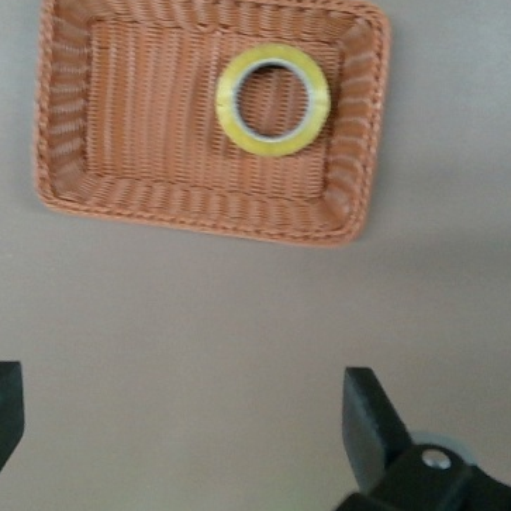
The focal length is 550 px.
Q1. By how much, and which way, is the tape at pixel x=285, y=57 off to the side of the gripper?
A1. About 7.5 cm to the right, I think.

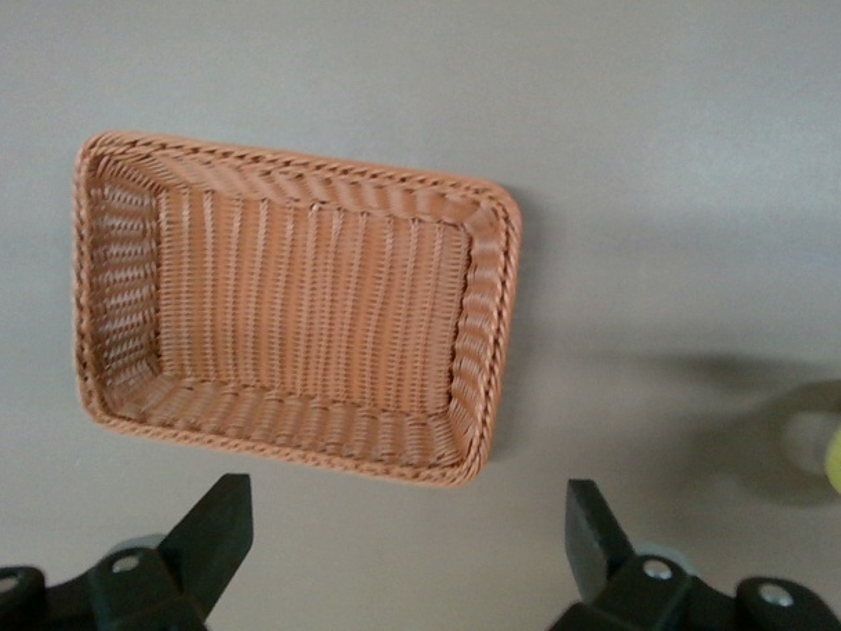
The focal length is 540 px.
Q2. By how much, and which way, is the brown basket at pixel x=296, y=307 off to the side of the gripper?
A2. About 12.0 cm to the left, I think.

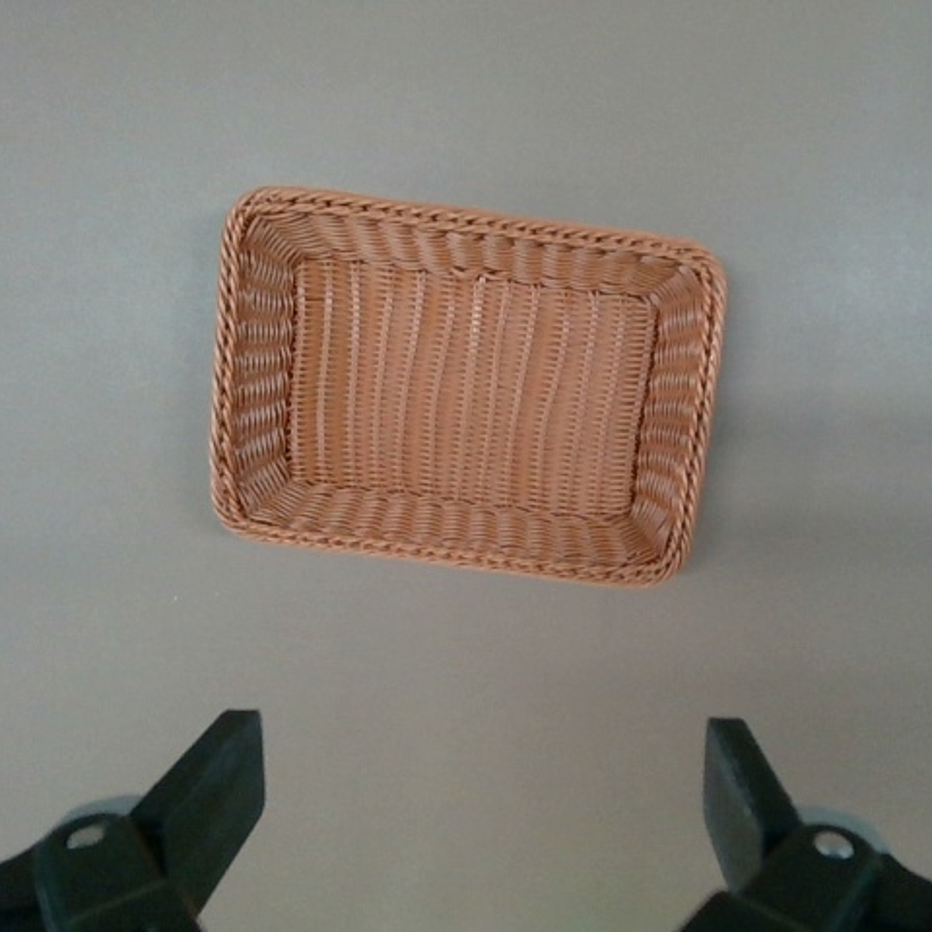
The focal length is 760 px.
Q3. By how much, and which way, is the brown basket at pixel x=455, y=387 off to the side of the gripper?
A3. About 4.9 cm to the left, I think.

